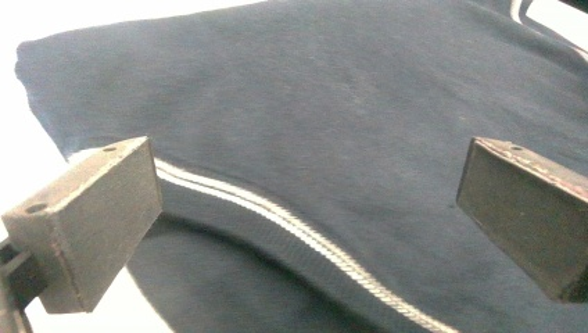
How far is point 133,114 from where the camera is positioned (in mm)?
163

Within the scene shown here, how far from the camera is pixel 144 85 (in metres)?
0.178

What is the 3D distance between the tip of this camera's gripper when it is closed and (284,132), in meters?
0.071

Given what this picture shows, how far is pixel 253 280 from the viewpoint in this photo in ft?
0.399

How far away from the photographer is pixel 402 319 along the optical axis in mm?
121

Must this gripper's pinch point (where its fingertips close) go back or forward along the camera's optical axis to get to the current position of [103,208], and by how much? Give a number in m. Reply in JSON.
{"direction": "back", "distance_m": 0.042}

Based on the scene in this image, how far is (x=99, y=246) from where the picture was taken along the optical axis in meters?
0.064

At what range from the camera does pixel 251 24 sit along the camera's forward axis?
226mm

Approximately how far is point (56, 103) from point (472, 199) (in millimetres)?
195

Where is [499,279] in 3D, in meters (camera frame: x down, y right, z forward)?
(0.054, 0.098, 0.142)

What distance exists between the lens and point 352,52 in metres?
0.238

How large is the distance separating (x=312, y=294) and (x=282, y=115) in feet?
0.343

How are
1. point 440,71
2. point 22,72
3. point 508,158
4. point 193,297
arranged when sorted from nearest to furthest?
point 508,158, point 193,297, point 22,72, point 440,71

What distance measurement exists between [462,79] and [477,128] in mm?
60

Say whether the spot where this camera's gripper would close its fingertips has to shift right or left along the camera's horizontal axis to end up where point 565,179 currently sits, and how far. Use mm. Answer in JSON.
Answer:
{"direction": "right", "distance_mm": 50}

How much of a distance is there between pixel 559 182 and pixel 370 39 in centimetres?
22.3

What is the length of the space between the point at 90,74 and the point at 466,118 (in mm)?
245

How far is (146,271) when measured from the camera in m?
0.117

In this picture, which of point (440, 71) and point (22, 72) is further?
point (440, 71)

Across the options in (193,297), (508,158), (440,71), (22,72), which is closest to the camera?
(508,158)

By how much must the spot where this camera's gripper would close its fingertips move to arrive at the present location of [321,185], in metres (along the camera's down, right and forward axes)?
(0.014, 0.009, 0.050)

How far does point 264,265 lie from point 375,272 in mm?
49

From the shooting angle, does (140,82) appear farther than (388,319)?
Yes

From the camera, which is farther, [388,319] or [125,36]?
[125,36]

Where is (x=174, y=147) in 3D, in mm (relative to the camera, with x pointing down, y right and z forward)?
(-10, -62, 155)

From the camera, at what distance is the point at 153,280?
11.6 cm

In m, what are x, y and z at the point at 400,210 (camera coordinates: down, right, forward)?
(0.023, 0.055, 0.158)
